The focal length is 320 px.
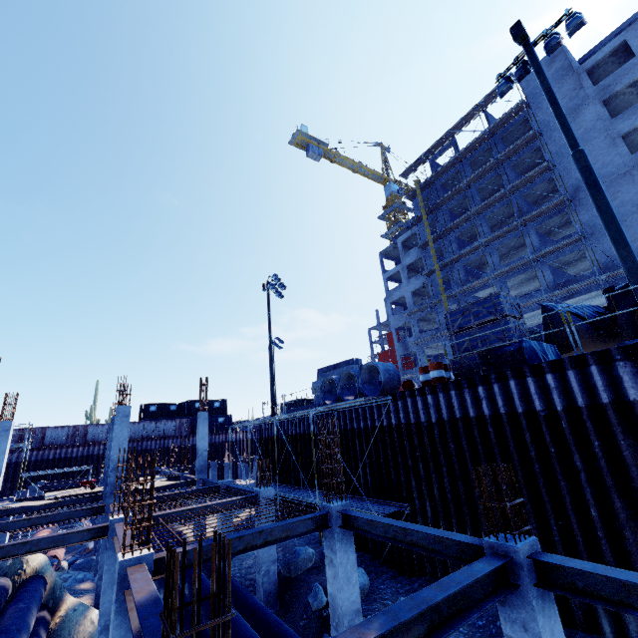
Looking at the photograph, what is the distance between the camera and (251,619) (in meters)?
9.30

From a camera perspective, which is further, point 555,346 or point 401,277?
point 401,277

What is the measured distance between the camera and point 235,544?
24.5 feet

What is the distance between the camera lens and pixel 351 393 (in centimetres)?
1742

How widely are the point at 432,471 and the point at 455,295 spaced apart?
30.0 meters

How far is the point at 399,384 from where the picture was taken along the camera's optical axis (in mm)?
15078

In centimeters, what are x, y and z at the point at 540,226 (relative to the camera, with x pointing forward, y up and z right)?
(3244, 938, 2255)

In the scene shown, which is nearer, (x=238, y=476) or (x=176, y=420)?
(x=238, y=476)

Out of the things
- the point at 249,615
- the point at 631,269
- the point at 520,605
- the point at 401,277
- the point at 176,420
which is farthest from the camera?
the point at 401,277

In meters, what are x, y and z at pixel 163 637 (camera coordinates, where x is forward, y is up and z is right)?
(2.78, -2.78, -1.35)

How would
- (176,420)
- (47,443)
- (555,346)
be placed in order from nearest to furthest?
1. (555,346)
2. (47,443)
3. (176,420)

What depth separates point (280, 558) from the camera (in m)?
14.5

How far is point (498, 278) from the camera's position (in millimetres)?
32188

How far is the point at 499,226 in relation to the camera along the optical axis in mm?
39000

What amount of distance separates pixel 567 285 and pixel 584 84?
18.7 meters

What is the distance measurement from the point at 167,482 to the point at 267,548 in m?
10.6

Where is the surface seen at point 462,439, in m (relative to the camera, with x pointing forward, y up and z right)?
(10.52, -3.96, 4.72)

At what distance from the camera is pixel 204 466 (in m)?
20.8

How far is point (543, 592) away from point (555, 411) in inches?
194

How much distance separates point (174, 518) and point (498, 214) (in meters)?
40.9

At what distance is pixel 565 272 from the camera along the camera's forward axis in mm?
33750

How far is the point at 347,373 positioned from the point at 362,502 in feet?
20.1

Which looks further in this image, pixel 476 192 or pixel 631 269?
pixel 476 192
